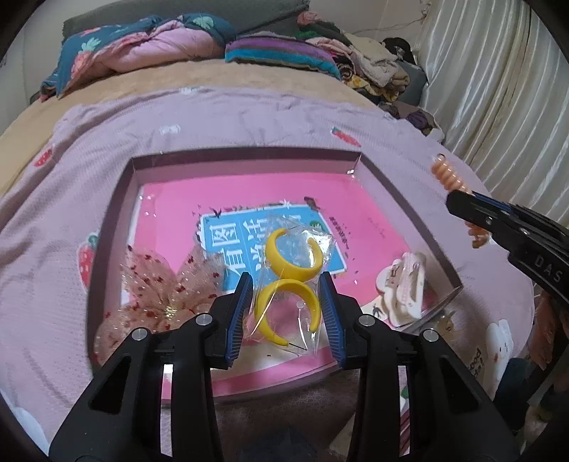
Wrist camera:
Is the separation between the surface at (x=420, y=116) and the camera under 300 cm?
yes

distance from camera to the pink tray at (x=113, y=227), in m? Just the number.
0.146

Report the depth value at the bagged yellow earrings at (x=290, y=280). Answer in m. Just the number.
0.113

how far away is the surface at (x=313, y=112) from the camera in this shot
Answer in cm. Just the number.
43.9

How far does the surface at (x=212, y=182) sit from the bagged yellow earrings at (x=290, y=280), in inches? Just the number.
6.7

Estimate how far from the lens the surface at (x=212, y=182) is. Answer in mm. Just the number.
237

